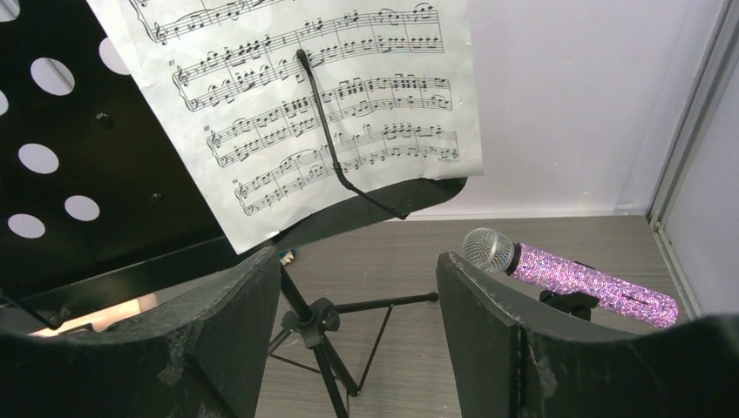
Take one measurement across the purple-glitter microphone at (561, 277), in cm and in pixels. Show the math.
Actual span ≈ 24.4 cm
Endpoints: (464, 241), (676, 321)
Apparent span = √((676 − 464)² + (321 − 241)²) = 227 px
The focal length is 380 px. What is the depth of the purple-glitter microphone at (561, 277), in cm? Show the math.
Depth = focal length × actual span / apparent span = 380 × 24.4 / 227 = 40.8 cm
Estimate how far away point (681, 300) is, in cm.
61.7
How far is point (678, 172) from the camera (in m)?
0.67
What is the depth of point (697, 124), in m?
0.61
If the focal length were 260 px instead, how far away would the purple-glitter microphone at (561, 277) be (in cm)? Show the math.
Depth = focal length × actual span / apparent span = 260 × 24.4 / 227 = 27.9 cm
